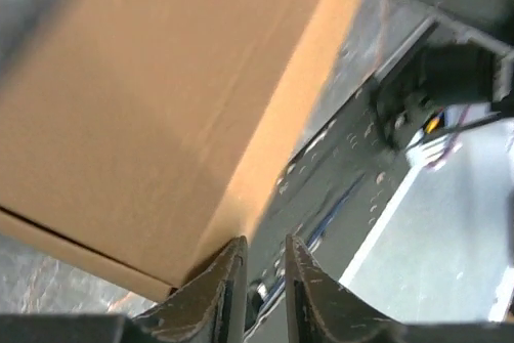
**Question:** Looking at the image, how far left or right of the fingertips is the cardboard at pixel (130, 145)?
**Answer:** Left: 4.3 cm

**Question:** Need depth of the cardboard from the camera.
**Answer:** 13.1 cm

